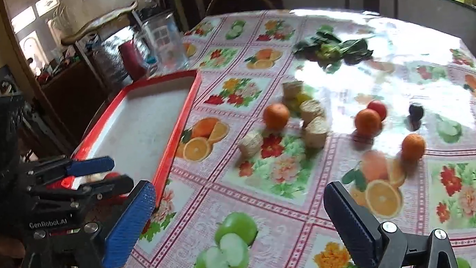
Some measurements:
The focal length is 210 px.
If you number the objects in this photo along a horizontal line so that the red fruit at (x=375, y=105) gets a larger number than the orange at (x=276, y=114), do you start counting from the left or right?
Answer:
Left.
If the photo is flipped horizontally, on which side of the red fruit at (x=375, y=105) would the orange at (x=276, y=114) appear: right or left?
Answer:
Right.
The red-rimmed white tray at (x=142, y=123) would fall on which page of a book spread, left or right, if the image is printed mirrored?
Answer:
Right.
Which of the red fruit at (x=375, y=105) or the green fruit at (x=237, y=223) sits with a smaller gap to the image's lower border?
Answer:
The green fruit.
